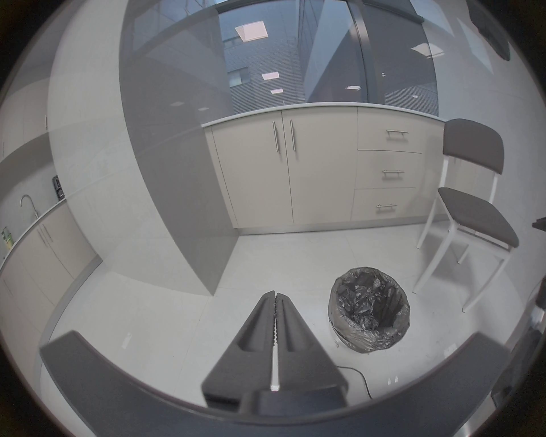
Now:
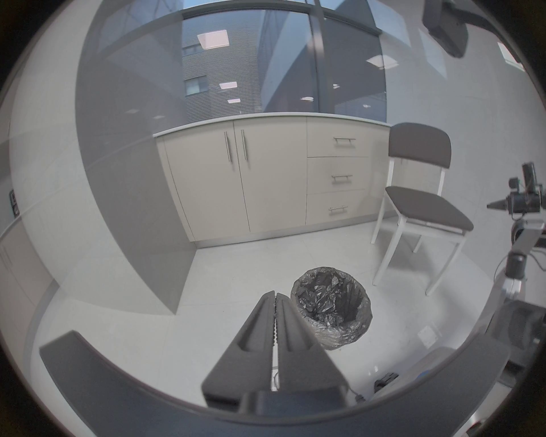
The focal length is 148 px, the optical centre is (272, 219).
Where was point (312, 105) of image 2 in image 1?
[360, 94]
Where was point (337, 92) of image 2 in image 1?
[384, 81]
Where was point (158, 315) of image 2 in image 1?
[197, 294]
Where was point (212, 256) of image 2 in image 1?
[254, 243]
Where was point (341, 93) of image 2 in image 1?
[389, 82]
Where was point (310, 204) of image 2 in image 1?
[357, 200]
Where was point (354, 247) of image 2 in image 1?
[399, 250]
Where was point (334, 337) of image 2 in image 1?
[369, 341]
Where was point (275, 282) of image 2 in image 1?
[314, 276]
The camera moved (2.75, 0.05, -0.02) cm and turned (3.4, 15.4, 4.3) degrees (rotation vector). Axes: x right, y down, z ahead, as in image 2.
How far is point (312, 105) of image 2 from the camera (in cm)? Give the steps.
In image 1: (360, 94)
Lens distortion: too large to triangulate
Depth ≈ 111.6 cm
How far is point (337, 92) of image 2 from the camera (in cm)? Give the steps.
In image 1: (384, 81)
Lens distortion: too large to triangulate
Depth ≈ 103.7 cm
